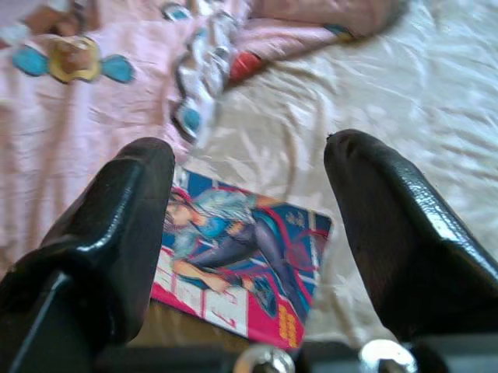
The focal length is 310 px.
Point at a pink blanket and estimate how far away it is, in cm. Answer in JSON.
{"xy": [148, 74], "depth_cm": 41.2}
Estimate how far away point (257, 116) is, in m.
0.46
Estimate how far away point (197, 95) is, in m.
0.42
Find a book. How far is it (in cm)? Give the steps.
Position in the image: (239, 262)
Endpoints: (216, 325), (258, 195)
Apparent span = √((258 - 216)² + (325 - 195)²) = 137 px
True span ≈ 14.9 cm
Distance from the camera = focal length · true span / apparent span = 310 · 14.9 / 137 = 33.7 cm
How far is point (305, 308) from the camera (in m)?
0.32
